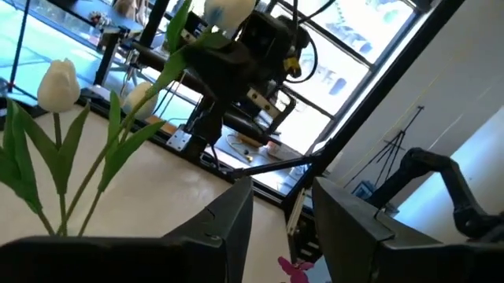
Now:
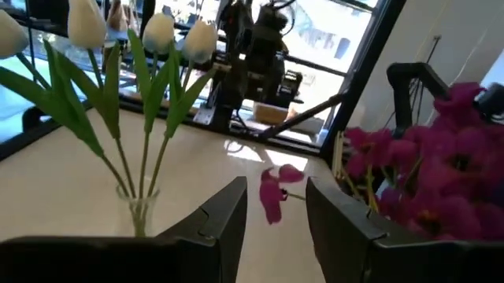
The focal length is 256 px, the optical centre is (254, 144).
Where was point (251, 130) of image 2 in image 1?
[221, 165]
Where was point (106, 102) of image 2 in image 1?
[60, 159]
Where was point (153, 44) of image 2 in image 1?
[128, 110]
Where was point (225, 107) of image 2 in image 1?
[200, 138]
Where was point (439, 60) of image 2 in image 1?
[419, 128]
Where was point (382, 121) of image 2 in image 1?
[355, 169]
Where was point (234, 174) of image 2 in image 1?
[190, 212]
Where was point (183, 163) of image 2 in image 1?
[141, 190]
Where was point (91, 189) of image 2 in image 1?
hidden
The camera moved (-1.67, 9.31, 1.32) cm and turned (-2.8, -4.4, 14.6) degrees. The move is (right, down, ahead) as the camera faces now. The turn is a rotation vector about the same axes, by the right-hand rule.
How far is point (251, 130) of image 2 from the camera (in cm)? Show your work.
In image 1: (221, 165)
Lens distortion: small
With the camera's turn undone = (221, 165) rotated by (2.8, 4.4, -14.6) degrees = (245, 158)
Shift in y = 158 - 130 = 28 px
Pixels from centre = 158 - 144 = 14 px
Depth = (focal length × move down - pixels from centre × move ahead) / shift = (256 × 9.31 - 14 × 1.32) / 28 = (2383.36 - 18.48) / 28 = 2364.88 / 28 = 84.5 cm
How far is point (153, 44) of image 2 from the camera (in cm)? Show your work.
In image 1: (128, 110)
Lens distortion: small
With the camera's turn undone = (128, 110) rotated by (2.8, 4.4, -14.6) degrees = (145, 128)
Shift in y = 128 - 44 = 84 px
Pixels from centre = 128 - 144 = -16 px
Depth = (focal length × move down - pixels from centre × move ahead) / shift = (256 × 9.31 - (-16) × 1.32) / 84 = (2383.36 - (-21.12)) / 84 = 2404.48 / 84 = 28.6 cm
